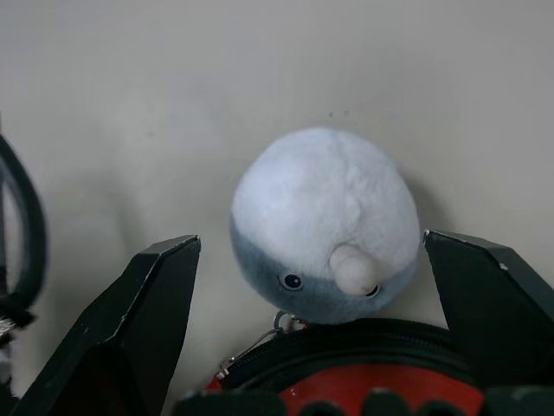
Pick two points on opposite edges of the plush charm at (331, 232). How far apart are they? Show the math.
Actual span ≈ 7.7 cm
Edge pixels: (253, 163), (398, 292)
Span in pixels = sqrt((398 - 253)^2 + (292 - 163)^2) = 194 px
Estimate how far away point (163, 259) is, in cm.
7.8
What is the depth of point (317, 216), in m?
0.119
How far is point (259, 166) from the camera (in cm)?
13.9
